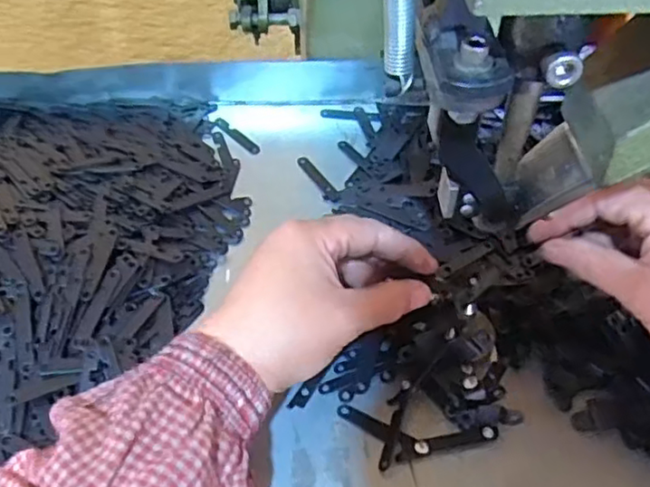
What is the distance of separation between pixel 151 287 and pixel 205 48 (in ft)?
3.236

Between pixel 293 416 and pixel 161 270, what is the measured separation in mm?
124

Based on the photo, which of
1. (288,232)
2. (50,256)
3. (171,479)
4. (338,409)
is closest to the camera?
(171,479)

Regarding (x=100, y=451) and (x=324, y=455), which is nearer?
(x=100, y=451)

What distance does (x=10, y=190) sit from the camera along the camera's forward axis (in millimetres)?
433

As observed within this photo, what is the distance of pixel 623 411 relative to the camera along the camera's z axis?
0.352 m

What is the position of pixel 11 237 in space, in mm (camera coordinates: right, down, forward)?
(-193, -4, 401)

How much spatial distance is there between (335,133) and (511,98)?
0.884 feet

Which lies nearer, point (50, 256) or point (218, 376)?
point (218, 376)

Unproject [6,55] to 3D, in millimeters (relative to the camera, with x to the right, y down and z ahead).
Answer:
(-641, -379, 1311)

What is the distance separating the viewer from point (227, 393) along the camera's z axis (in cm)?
28.3

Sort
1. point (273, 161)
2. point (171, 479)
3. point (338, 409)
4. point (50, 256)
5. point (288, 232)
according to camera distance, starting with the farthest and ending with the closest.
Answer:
point (273, 161) > point (50, 256) > point (338, 409) > point (288, 232) > point (171, 479)

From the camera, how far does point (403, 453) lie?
339mm

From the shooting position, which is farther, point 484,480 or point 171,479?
point 484,480

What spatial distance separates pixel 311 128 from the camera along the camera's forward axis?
0.525 meters

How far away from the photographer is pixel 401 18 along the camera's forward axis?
23.0 centimetres

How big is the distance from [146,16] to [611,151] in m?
1.195

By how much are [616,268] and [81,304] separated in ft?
0.952

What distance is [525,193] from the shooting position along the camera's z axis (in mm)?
288

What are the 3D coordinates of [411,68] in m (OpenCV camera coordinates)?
(0.032, -0.065, 0.243)

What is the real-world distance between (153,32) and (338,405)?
111.4 centimetres

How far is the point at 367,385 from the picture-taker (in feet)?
1.196

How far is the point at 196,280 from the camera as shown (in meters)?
0.413
